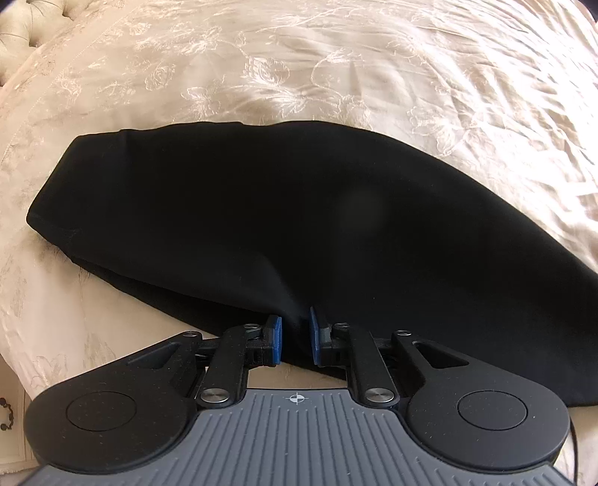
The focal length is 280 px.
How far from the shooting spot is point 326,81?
0.242 m

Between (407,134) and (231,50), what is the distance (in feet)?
0.830

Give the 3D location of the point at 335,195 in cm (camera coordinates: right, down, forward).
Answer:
(2.3, -3.2, 16.4)

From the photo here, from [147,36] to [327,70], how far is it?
1.327 feet

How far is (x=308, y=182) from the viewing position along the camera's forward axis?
167 millimetres

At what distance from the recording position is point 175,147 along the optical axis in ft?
0.634

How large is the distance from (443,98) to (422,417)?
29.0 centimetres

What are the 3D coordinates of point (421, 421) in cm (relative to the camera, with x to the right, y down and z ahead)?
(2.7, 3.8, 4.7)

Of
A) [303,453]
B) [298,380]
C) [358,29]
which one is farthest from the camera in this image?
[358,29]

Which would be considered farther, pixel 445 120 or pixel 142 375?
pixel 445 120

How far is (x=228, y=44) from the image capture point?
0.293 m

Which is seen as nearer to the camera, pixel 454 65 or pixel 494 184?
pixel 494 184

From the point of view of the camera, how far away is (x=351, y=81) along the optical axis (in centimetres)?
23.9

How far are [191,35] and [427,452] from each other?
1.709ft

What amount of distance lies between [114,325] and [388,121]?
11.33 inches

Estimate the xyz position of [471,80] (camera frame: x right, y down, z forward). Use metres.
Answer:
(0.205, -0.200, 0.233)

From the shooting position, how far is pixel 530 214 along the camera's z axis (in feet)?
0.585

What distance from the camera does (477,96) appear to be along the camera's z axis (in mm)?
225

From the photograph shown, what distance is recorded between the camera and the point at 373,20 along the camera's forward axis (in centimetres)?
28.6

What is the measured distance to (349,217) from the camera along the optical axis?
0.161 metres

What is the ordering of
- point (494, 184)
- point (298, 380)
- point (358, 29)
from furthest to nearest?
point (358, 29) → point (494, 184) → point (298, 380)

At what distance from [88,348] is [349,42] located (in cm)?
42.0

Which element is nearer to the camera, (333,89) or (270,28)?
(333,89)
